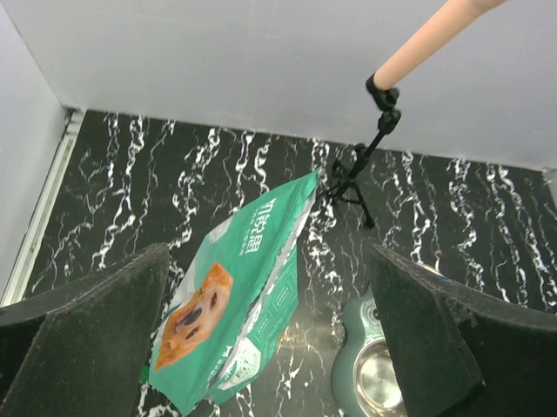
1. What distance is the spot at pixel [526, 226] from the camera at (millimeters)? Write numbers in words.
Seven hundred seventy-nine millimetres.
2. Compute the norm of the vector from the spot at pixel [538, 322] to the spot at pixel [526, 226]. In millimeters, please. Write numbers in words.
Eight hundred ninety-three millimetres.
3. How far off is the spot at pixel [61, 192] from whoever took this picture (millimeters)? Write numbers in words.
Six hundred thirty-four millimetres.
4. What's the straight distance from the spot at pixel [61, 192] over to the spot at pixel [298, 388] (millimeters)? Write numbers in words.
Five hundred fifty-five millimetres.
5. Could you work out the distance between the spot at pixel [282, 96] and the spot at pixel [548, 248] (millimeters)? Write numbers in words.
Six hundred eighty-seven millimetres.
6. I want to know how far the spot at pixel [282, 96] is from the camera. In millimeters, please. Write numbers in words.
Six hundred seventy-nine millimetres.
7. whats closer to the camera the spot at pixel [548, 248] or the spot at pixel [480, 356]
The spot at pixel [480, 356].
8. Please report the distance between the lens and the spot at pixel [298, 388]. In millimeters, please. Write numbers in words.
Five hundred fifty-nine millimetres.
